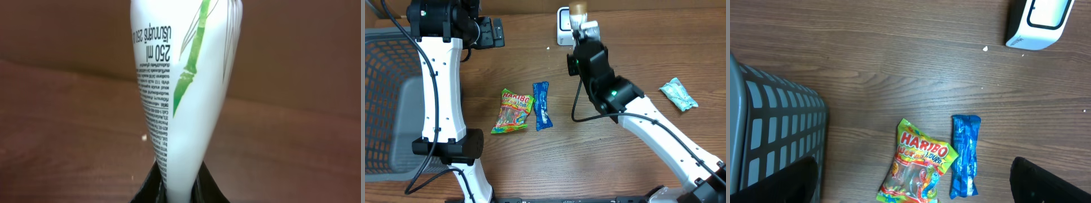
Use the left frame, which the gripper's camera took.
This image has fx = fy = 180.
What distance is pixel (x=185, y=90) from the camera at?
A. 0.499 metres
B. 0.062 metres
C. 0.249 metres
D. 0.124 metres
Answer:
B
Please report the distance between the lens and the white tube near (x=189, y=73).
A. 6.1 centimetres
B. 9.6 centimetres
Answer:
A
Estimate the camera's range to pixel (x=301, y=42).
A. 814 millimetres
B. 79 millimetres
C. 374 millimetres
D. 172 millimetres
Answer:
C
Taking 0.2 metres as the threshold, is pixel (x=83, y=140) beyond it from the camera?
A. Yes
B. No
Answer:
A
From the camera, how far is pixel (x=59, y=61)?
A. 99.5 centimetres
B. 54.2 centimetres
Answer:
B
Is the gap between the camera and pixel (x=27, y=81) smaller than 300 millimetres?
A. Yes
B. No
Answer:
B
